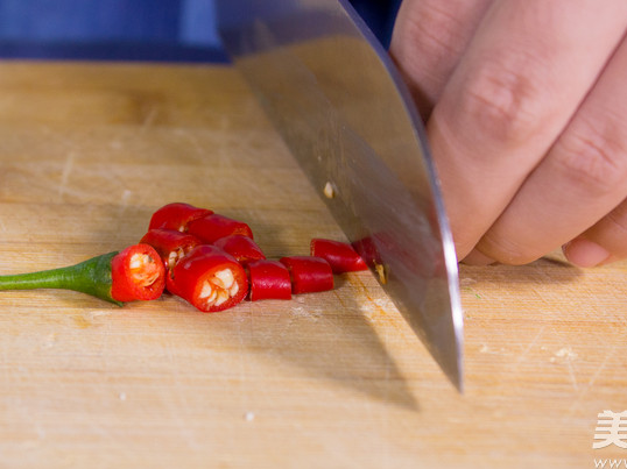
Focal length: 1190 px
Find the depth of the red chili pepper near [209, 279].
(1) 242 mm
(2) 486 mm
1
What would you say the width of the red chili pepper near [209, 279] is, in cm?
1.3 cm
